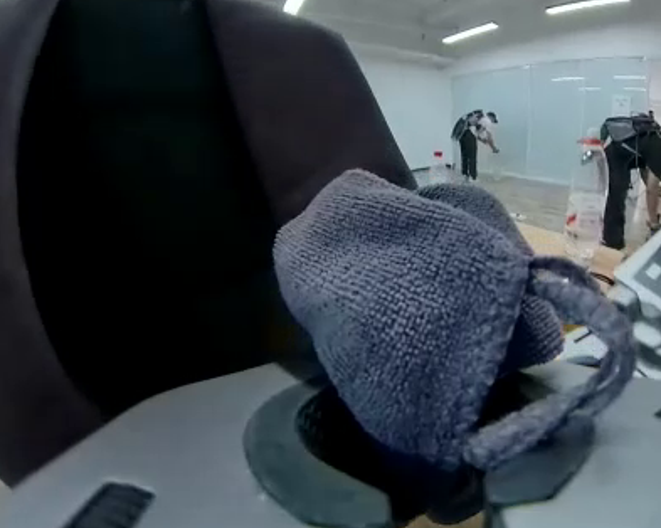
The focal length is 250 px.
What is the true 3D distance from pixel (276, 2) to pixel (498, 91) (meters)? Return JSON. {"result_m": 4.53}
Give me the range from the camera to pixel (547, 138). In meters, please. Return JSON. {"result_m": 3.14}
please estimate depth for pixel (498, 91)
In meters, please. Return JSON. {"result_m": 3.59}
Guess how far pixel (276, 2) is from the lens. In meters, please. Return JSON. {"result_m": 2.95}
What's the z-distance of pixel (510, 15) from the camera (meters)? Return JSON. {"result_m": 2.58}
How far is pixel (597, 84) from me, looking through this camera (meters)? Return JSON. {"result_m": 1.94}
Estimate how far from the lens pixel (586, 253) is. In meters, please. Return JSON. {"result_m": 0.40}
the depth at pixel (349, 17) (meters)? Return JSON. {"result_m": 3.34}
